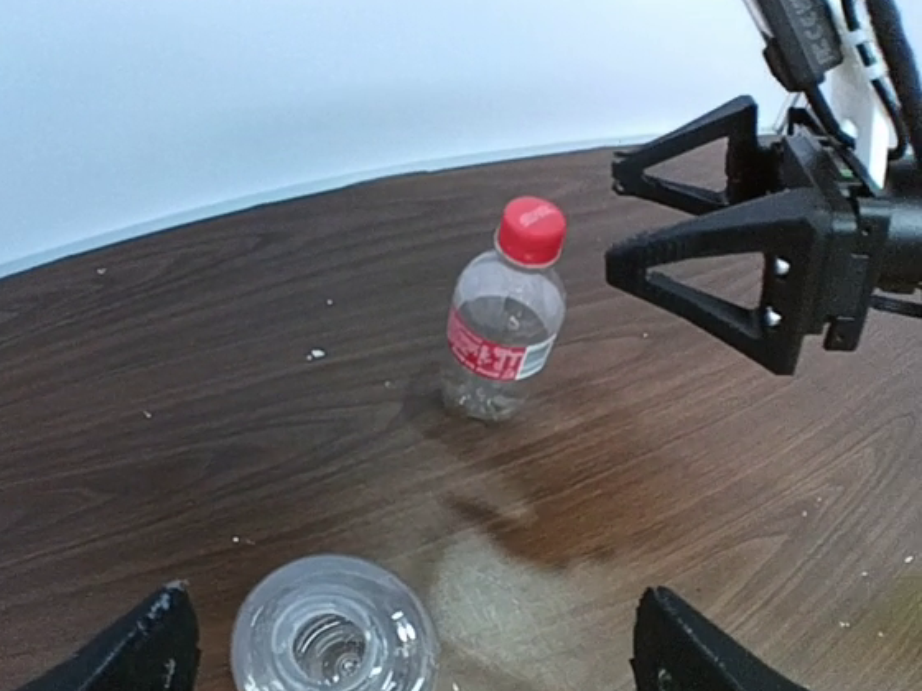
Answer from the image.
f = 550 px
The range from the camera to the red cap is 24.0cm.
Side to side, the width of the red cap is about 2.9cm.
The label appears at a camera distance of 29.3cm.
In reality, the small bottle @ (511, 296) is 5.9cm wide.
